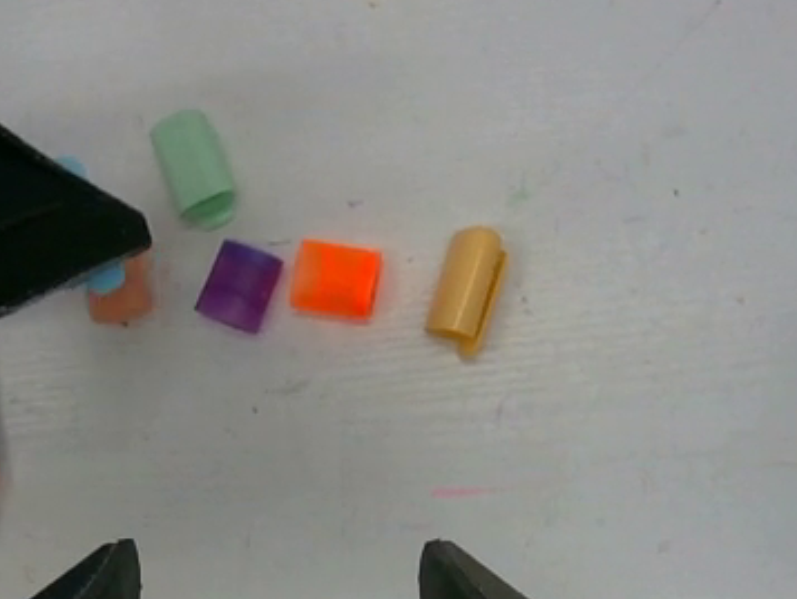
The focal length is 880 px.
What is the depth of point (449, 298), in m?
0.314
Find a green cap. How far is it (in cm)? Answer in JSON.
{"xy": [195, 168], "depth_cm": 34.0}
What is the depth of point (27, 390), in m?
0.366
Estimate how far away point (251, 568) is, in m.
0.339
